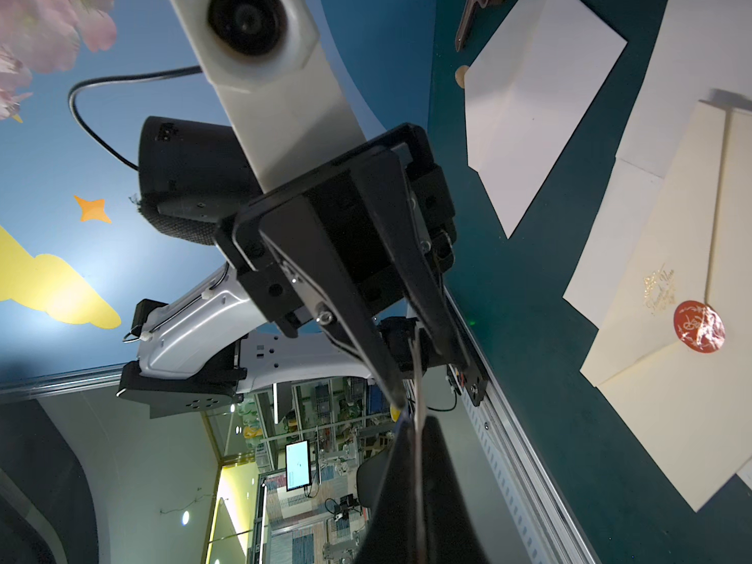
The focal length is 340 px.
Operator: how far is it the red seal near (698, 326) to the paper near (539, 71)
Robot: About 24.7 centimetres.
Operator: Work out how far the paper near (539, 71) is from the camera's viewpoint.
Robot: About 33.7 centimetres.
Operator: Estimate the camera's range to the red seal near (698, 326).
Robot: About 21.3 centimetres.
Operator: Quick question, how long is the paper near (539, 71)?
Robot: About 21.0 centimetres.
